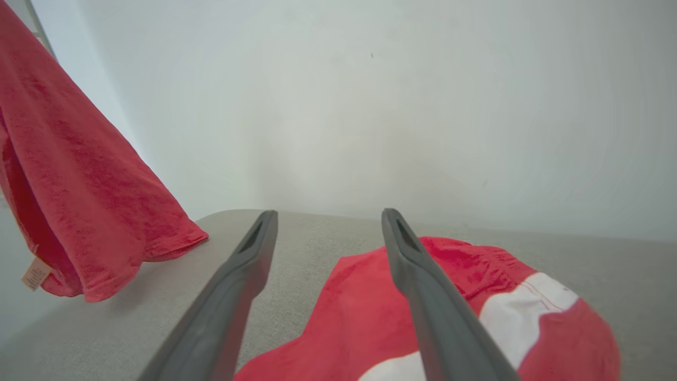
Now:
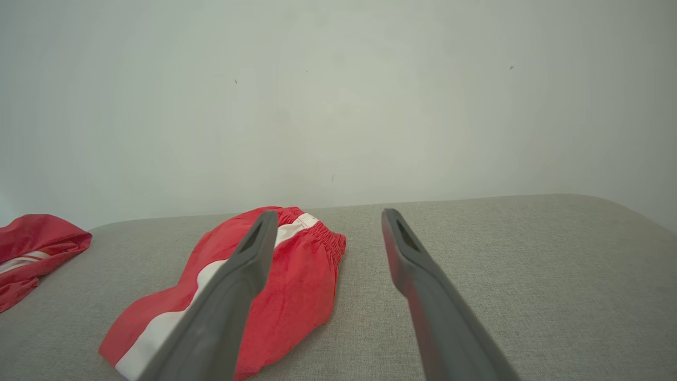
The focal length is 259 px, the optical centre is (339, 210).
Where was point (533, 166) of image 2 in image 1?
out of view
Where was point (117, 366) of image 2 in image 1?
out of view
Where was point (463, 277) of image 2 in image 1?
out of view
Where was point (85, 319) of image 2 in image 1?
hidden
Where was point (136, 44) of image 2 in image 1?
[267, 18]
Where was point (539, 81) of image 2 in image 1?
out of view
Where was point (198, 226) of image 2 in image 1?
[321, 230]
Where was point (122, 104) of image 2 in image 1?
[250, 87]
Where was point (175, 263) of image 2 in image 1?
[298, 286]
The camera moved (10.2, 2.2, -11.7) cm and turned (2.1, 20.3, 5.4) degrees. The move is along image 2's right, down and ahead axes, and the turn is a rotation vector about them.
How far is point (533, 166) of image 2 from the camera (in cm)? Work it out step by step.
Same point in image 1: out of view, so can't triangulate
Estimated depth ≈ 56.7 cm
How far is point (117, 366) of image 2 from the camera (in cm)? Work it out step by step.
Same point in image 1: out of view, so can't triangulate
Estimated depth ≈ 21.1 cm
